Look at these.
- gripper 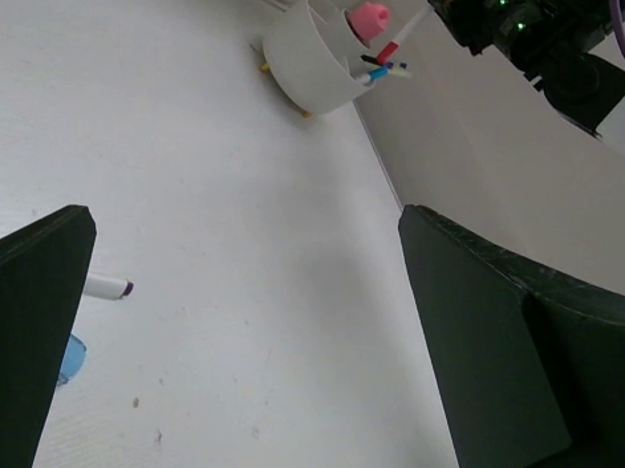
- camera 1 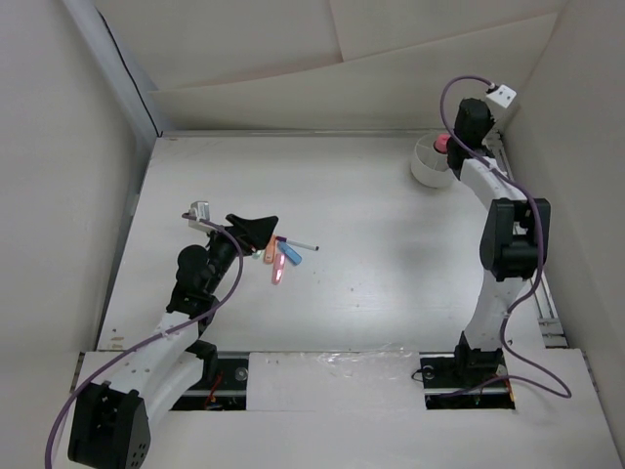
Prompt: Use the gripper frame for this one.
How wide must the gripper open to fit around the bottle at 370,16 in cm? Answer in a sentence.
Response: My estimate is 4.7 centimetres.

